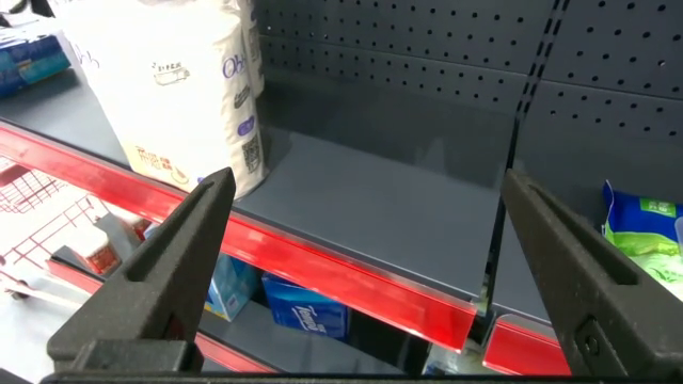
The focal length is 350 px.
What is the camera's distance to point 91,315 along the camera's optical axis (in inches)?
2.66

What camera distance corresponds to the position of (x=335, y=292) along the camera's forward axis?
315 millimetres

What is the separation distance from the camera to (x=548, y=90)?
435 mm

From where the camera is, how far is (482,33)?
0.429m

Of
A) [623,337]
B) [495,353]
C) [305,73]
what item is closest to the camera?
[623,337]

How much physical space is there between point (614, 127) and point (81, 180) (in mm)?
676

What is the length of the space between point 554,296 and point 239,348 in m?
0.626

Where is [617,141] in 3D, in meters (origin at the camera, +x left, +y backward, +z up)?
(-0.341, -0.424, 0.061)

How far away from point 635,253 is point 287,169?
0.315 m

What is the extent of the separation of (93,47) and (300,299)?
1.355 feet

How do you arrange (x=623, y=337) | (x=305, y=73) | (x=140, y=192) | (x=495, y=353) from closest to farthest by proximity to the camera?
(x=623, y=337) < (x=495, y=353) < (x=140, y=192) < (x=305, y=73)

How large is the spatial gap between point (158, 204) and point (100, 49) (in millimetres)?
176

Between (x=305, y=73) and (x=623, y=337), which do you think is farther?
(x=305, y=73)

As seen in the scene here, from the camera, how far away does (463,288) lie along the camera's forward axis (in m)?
0.278

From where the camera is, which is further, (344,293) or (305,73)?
(305,73)

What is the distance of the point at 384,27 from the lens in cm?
46.8

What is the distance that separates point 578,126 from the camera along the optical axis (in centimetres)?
44.1

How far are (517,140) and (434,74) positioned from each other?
0.142 m

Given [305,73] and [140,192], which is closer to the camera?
[140,192]

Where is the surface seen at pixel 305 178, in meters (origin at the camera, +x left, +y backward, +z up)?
(0.038, -0.375, 0.013)

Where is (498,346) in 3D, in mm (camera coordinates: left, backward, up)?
(-122, -266, -120)

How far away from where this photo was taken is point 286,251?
0.324 meters

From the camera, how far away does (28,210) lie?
2.911 feet
